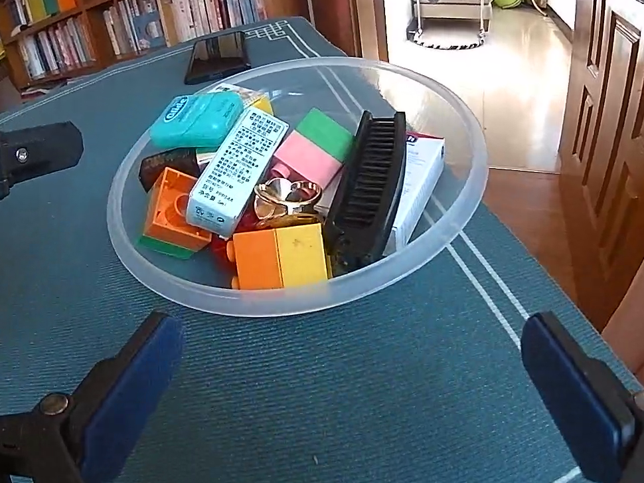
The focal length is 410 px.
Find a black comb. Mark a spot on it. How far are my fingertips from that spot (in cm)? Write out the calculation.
Where the fingertips would meet: pixel (354, 311), depth ≈ 12.9 cm
Black comb: pixel (364, 183), depth ≈ 18.6 cm
Ahead = object depth - fingertip depth = 18.6 - 12.9 = 5.7 cm
Right of the fingertips ≈ 0.5 cm
Down from the fingertips ≈ -4.3 cm
Straight-line distance = √(ahead² + right² + down²) = √(5.7² + 0.5² + (-4.3)²) = 7.2 cm
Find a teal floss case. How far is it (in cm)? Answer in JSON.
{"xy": [195, 120], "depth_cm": 21.0}
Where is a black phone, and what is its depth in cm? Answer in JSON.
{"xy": [218, 56], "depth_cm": 46.1}
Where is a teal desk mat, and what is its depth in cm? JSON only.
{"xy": [324, 408], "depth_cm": 15.0}
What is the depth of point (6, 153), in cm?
9.7
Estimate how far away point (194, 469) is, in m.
0.13
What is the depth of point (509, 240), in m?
0.21
